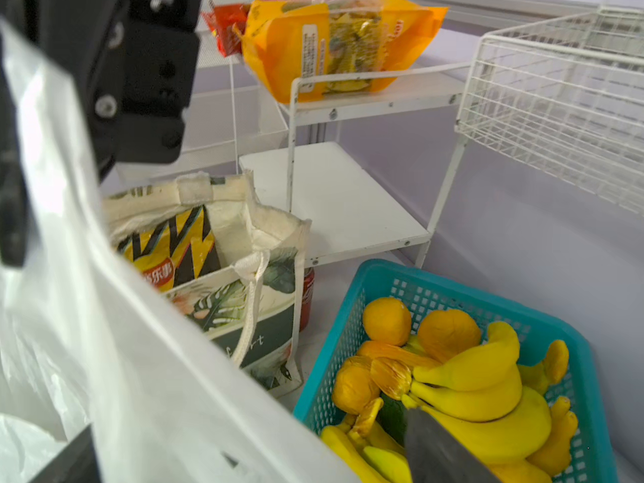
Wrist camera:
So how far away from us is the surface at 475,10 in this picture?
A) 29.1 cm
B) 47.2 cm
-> B
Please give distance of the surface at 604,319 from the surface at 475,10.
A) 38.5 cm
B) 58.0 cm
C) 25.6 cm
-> A
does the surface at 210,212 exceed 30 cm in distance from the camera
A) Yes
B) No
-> A
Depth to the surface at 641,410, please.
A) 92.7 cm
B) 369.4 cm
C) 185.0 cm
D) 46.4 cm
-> D
